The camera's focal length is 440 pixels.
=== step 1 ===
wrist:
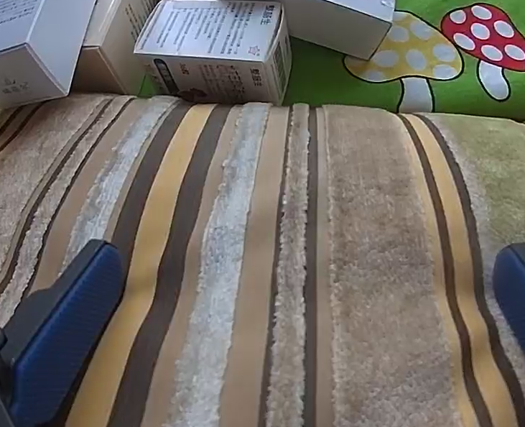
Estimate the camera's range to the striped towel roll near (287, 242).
The striped towel roll near (287, 242) sits about 11.5 cm away.

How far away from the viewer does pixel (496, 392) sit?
Close to 8.2 cm.

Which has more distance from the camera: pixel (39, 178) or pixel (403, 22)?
Pixel (403, 22) lies farther out.

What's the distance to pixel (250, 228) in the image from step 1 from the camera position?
Looks like 11.9 cm.

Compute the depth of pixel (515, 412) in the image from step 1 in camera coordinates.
Pixel (515, 412) in the image from step 1 sits about 7.7 cm away.

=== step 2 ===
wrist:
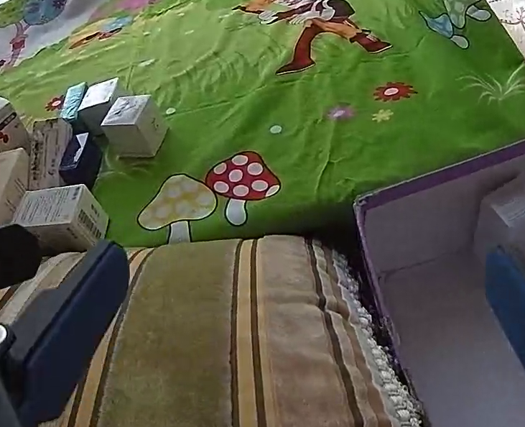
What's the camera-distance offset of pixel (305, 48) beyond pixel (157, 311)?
23.4 cm more distance.

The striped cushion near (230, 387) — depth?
Depth: 16.1 cm.

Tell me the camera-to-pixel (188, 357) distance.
It's roughly 17.5 cm from the lens.

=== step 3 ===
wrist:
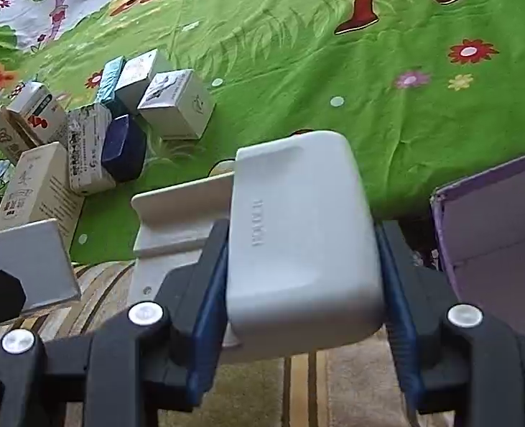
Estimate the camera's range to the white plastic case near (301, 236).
It's roughly 10.3 cm from the lens.

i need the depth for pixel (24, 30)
Estimated at 67.4 cm.

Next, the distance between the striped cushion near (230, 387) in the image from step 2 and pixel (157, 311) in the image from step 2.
Close to 5.9 cm.

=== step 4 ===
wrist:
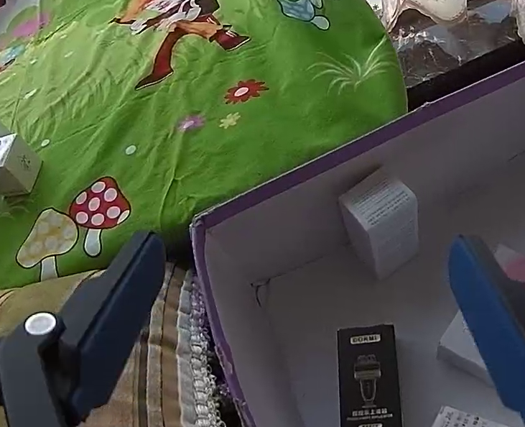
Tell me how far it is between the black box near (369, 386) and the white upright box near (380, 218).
Roughly 11.2 cm.

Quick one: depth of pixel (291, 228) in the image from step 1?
Estimated at 11.8 cm.

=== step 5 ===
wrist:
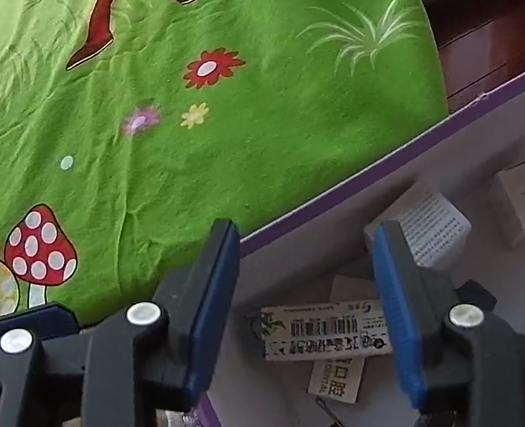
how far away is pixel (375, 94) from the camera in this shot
Looks like 20.6 cm.

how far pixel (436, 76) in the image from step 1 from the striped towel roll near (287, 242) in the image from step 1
About 15.0 cm apart.

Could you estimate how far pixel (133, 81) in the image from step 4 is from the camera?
Depth: 41.2 cm.

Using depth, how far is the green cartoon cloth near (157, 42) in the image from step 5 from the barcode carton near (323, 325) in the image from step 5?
I'd say 20.4 cm.

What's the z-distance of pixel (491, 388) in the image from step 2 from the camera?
28.3 cm from the camera.

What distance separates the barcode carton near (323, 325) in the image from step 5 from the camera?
I'd estimate 24.3 cm.

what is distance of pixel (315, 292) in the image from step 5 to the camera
Around 26.2 cm.

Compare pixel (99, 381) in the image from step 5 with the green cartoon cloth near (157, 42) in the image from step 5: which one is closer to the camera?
That's pixel (99, 381) in the image from step 5.

